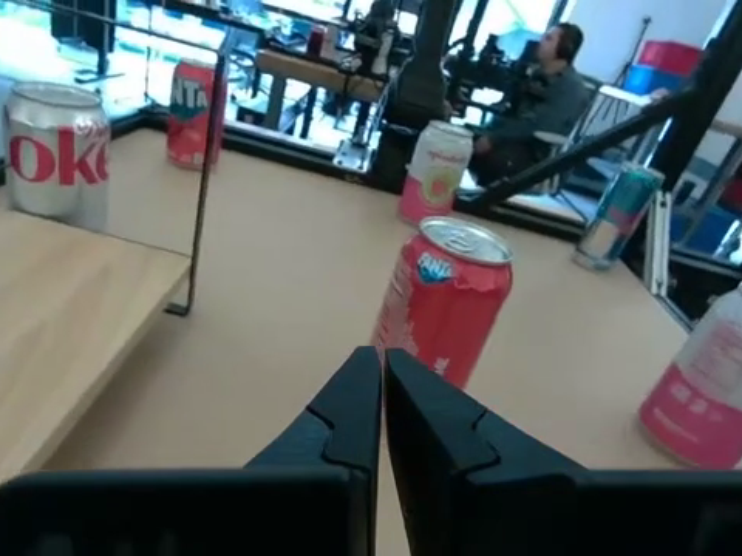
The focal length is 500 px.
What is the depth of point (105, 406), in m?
0.28
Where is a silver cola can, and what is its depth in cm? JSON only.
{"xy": [56, 122], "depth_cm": 33.5}
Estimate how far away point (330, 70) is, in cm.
213.7
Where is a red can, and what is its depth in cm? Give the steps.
Location: (450, 280)
Opposite edges: (394, 272), (495, 318)
Size in pixels = √((495 - 394)² + (318 - 272)²) = 111 px
Actual size ≈ 6.3 cm
Distance = focal length · actual size / size in pixels = 500 · 6.3 / 111 = 28.4 cm
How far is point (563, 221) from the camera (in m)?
0.80
